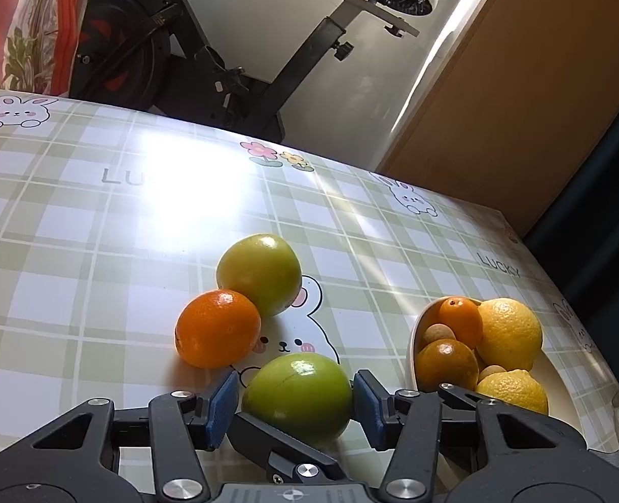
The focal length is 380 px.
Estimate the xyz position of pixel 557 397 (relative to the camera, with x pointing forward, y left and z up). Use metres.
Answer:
(0.261, -0.219, -0.121)

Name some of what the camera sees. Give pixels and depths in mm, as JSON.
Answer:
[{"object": "checked tablecloth", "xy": [48, 228], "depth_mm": 191}, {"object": "green apple", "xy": [296, 396], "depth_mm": 130}, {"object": "exercise bike", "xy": [199, 71], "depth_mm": 778}, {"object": "white bowl", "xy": [413, 346], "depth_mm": 215}, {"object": "wooden door", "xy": [530, 96], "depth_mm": 528}, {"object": "yellow-green apple", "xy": [260, 273], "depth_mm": 190}]

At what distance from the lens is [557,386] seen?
26.7 cm

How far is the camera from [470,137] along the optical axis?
59.6cm

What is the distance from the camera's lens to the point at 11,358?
128mm

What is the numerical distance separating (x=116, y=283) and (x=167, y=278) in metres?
0.03

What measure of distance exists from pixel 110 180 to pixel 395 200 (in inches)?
12.20

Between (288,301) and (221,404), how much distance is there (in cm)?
9.9

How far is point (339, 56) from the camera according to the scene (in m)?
0.84

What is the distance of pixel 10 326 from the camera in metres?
0.14

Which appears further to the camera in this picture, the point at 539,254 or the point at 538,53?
the point at 539,254

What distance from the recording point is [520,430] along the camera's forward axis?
2.96 inches

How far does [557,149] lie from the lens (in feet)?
1.84

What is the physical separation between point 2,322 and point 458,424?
7.70 inches

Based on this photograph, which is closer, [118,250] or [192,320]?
[192,320]

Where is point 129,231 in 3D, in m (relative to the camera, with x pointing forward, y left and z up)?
(0.221, 0.113, 0.014)

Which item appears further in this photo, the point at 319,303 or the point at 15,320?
the point at 319,303

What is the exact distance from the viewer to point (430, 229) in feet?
1.38
